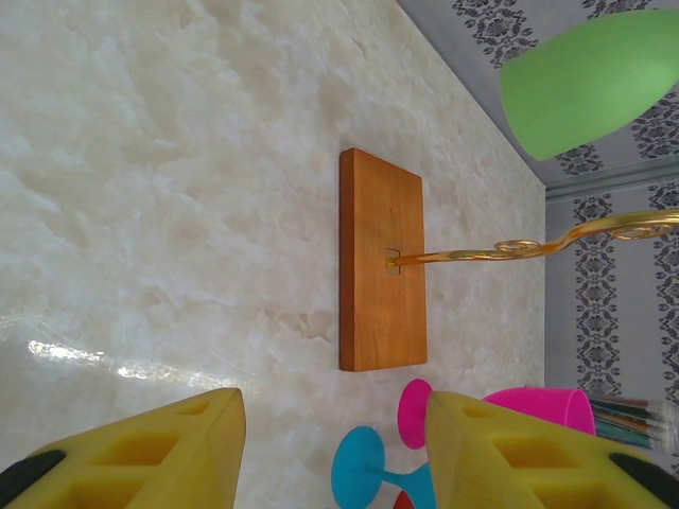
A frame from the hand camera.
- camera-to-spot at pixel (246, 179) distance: 13 inches.
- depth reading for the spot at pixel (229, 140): 13 inches.
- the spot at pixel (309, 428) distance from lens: 14 inches.
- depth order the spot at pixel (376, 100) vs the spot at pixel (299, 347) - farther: The spot at pixel (376, 100).
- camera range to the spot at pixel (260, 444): 13 inches.
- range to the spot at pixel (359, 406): 16 inches.
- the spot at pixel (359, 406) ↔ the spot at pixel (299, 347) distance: 4 inches.
